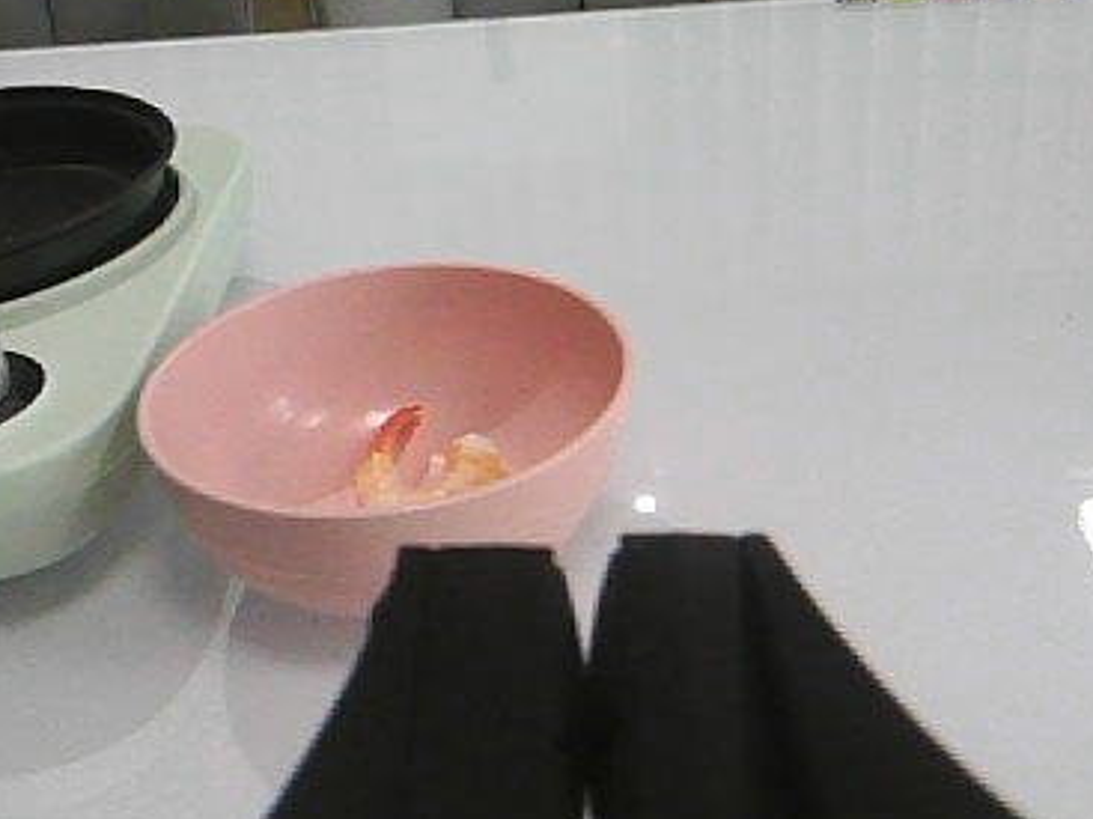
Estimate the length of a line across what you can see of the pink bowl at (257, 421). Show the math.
Physical span ≈ 12.6 cm
Edges: (179, 502), (622, 342)
Span in pixels = √((622 - 179)² + (502 - 342)²) = 471 px
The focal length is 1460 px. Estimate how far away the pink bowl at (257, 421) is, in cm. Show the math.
Distance = focal length × physical span / span in pixels = 1460 × 12.6 / 471 = 39.1 cm
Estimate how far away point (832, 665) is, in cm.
9.3
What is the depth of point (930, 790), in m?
0.08
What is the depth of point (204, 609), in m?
0.41
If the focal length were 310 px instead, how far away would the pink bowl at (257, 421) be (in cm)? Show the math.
Distance = focal length × physical span / span in pixels = 310 × 12.6 / 471 = 8.3 cm
